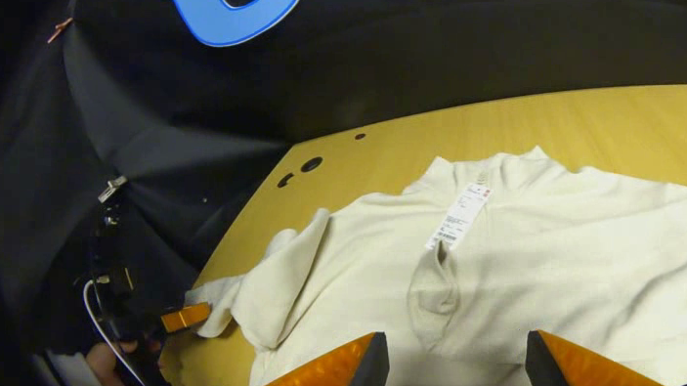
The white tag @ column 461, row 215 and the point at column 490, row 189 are 6.0 cm apart.
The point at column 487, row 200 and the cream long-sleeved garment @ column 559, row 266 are 14.5 cm apart.
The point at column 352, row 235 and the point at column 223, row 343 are 27.4 cm apart.
